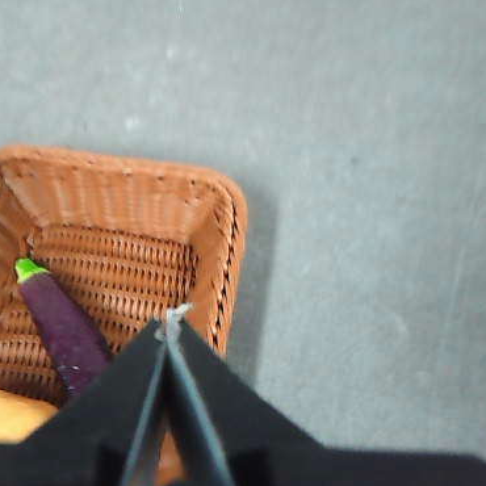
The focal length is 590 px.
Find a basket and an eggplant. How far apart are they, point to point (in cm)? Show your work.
Basket: at (139, 237), depth ~ 43.6 cm
Eggplant: at (75, 343), depth ~ 36.3 cm
Offset across the image ~ 7.2 cm
Depth offset = 43.6 - 36.3 = 7.3 cm
Distance = sqrt(offset across the image**2 + depth offset**2) = sqrt(7.2**2 + 7.3**2) = 10.3 cm
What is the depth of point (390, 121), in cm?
48.2
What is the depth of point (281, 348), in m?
0.402
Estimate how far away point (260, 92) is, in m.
0.504
